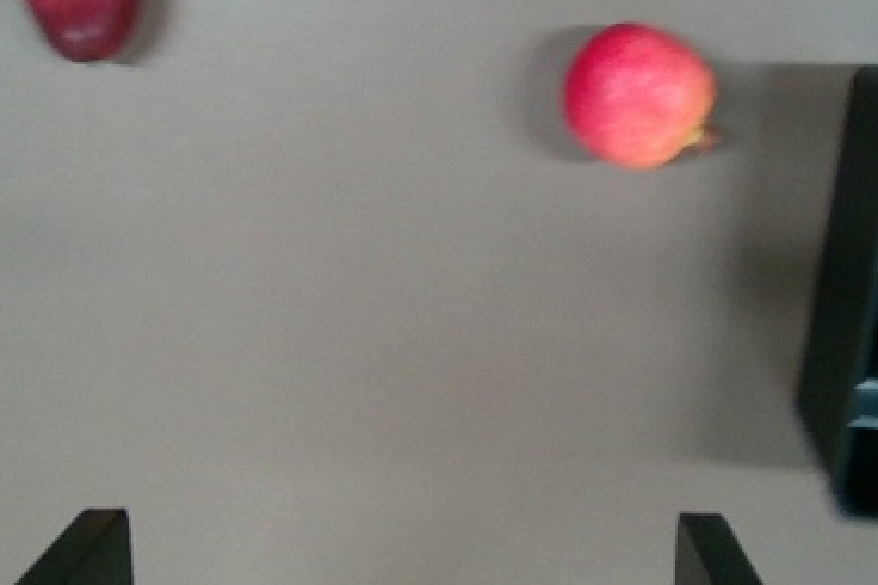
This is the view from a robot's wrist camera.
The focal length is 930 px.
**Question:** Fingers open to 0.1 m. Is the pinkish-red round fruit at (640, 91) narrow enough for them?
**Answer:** Yes

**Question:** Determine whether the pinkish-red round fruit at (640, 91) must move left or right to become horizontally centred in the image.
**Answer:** left

